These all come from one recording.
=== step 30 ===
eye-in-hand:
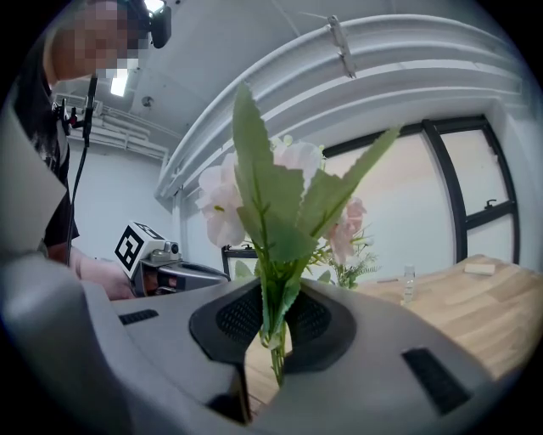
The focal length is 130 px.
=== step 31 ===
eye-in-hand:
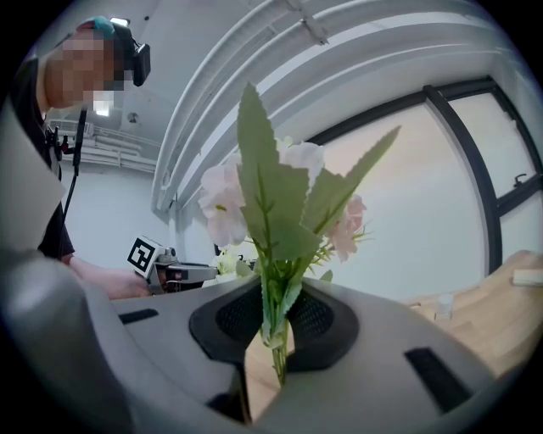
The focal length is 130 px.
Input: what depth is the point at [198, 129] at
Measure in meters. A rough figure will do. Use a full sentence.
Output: The point at [198, 129] lies at roughly 0.79 meters from the camera.
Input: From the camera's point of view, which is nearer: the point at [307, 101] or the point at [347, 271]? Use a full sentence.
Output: Of the point at [307, 101] and the point at [347, 271], nearest the camera position is the point at [307, 101].
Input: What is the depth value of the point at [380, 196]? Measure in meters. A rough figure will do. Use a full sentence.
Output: Looking through the camera, the point at [380, 196] is about 0.65 meters away.
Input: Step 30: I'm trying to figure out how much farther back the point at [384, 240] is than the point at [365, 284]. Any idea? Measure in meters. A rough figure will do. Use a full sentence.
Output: From the viewpoint, the point at [384, 240] is farther than the point at [365, 284] by approximately 0.23 meters.
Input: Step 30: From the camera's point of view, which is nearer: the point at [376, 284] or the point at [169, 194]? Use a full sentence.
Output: The point at [376, 284] and the point at [169, 194] differ in depth, and the closer of them is the point at [376, 284].
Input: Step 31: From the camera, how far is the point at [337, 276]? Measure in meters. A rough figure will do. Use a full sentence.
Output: Relative to the camera, the point at [337, 276] sits at a depth of 0.80 meters.
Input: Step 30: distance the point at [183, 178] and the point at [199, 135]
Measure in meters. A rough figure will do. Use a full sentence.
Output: The 3D distance between the point at [183, 178] and the point at [199, 135] comes to 0.85 meters.
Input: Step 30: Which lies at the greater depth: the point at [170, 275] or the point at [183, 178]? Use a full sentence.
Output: Of the point at [170, 275] and the point at [183, 178], the one farther from the camera is the point at [183, 178].
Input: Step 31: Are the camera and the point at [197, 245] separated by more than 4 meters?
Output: no
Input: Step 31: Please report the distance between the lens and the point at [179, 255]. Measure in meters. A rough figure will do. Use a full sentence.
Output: The camera sees the point at [179, 255] at a depth of 1.77 meters.
